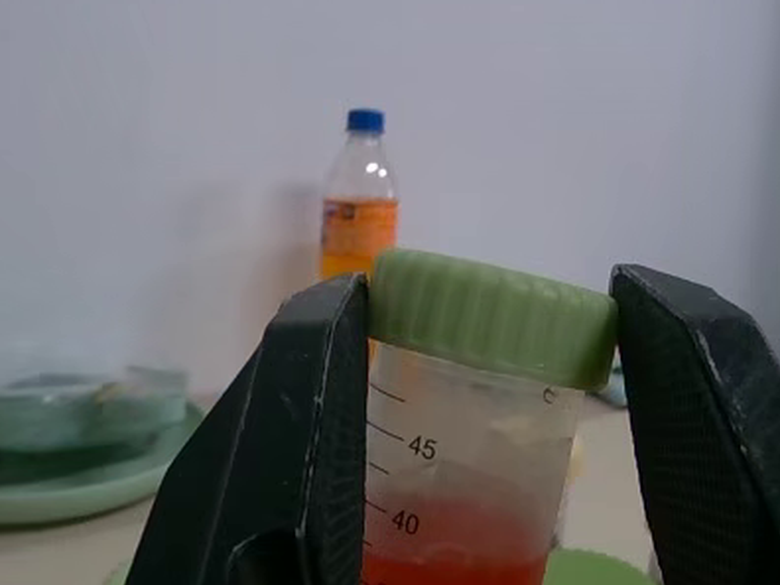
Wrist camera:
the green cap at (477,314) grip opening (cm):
1.3
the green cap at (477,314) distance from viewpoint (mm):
100
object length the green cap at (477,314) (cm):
3.4
